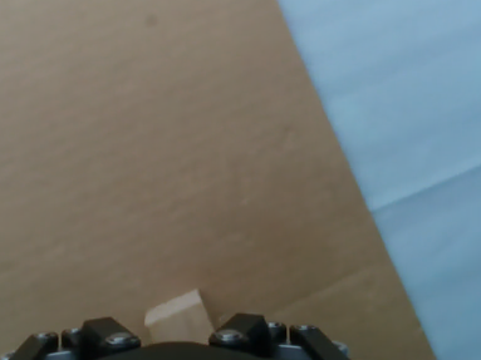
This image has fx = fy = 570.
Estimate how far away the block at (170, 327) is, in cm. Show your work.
Real size ≈ 2.9 cm
Edge pixels: (150, 336), (207, 313)
Size in the image = √((207 − 150)² + (336 − 313)²) = 61 px
Distance from the camera = focal length × real size / size in the image = 570 × 2.9 / 61 = 27.1 cm
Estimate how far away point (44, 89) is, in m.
0.294
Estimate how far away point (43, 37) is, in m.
0.295
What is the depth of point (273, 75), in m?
0.301
